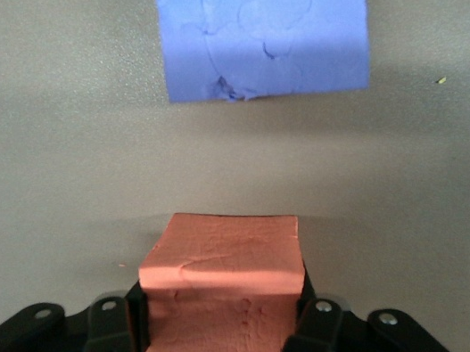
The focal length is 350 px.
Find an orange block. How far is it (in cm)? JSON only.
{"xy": [221, 277], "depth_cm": 12.1}
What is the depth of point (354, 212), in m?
0.17
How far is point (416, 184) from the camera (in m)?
0.17
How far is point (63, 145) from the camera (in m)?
0.17
